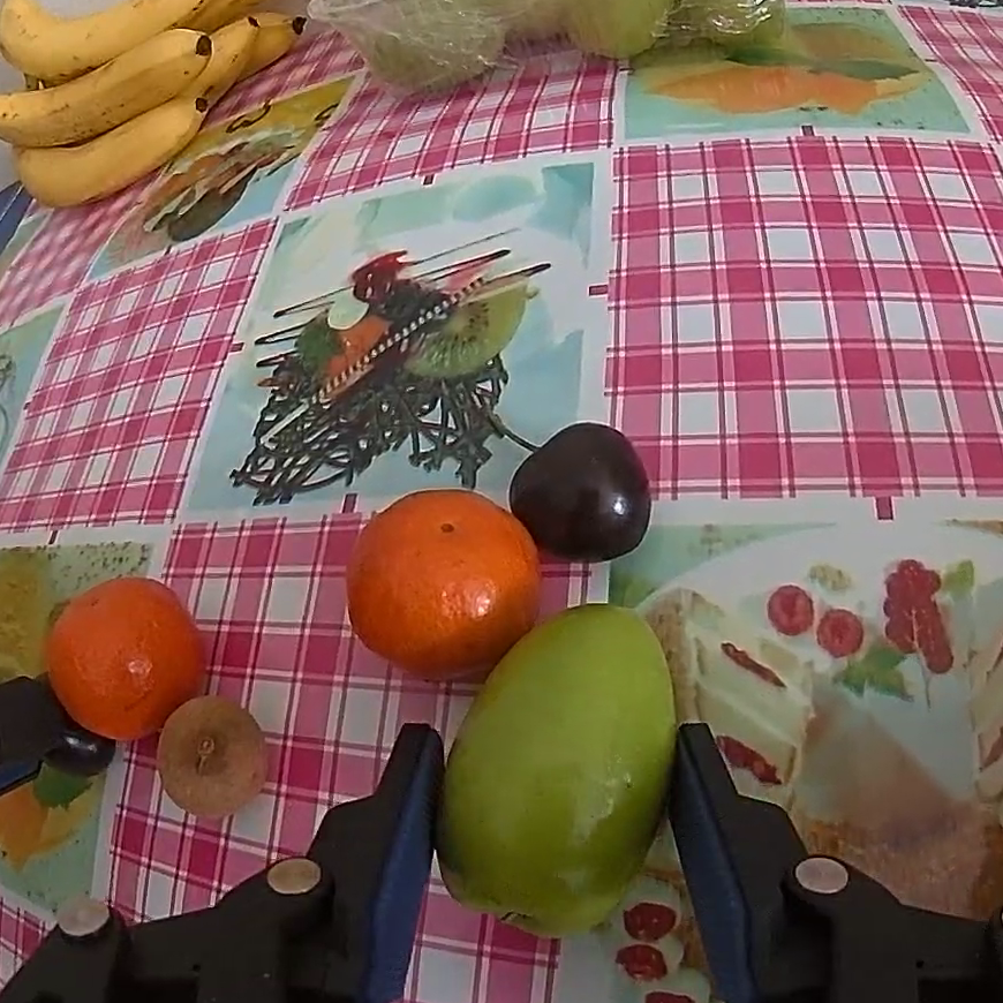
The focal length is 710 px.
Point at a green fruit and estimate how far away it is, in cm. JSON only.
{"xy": [553, 787], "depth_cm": 9.7}
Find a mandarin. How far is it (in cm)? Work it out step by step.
Position in the image: (438, 568)
Opposite edges: (347, 585), (538, 585)
Span in the image = 538 - 347 = 191 px
True span: about 3.4 cm
Depth = focal length * true span / span in the image = 710 * 3.4 / 191 = 12.6 cm
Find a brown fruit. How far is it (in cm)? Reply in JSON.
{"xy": [215, 761], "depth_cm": 12.7}
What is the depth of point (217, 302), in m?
0.214
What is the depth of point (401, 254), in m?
0.196
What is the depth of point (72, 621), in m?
0.136
